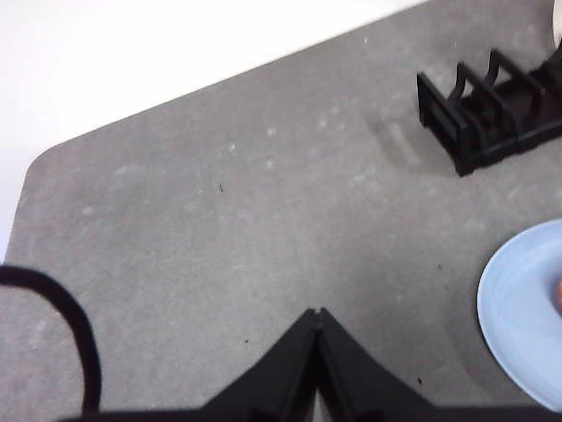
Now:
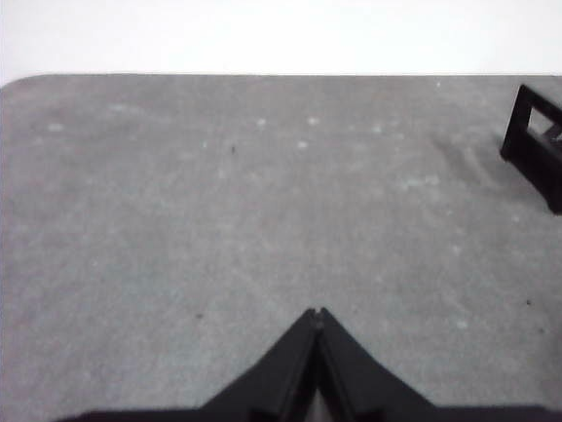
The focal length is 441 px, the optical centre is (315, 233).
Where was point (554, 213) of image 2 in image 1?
[460, 176]
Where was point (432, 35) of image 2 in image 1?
out of view
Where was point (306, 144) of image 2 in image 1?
[272, 162]
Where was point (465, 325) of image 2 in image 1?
[401, 297]
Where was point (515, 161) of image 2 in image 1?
[431, 127]
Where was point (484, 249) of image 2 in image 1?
[411, 230]
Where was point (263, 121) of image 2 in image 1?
[233, 146]
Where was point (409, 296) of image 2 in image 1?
[365, 286]
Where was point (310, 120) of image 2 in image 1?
[268, 131]
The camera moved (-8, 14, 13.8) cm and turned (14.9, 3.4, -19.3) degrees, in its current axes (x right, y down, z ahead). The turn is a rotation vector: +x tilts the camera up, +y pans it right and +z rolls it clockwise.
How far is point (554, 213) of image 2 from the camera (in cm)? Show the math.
Same point in image 1: (460, 176)
Lens distortion: small
Without the rotation = (460, 176) rotated by (-14.9, -3.4, 19.3) degrees = (425, 336)
Parallax in x = 425 - 554 = -129 px
Pixels from centre = 425 - 315 = 110 px
Depth = (focal length * move right - pixels from centre * move ahead) / parallax = (441 * (-8) - 110 * 13.8) / (-129) = (-3528 - 1518) / (-129) = -5046 / (-129) = 39.1 cm
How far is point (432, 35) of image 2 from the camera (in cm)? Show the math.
Same point in image 1: out of view, so can't triangulate
Depth ≈ 70.0 cm
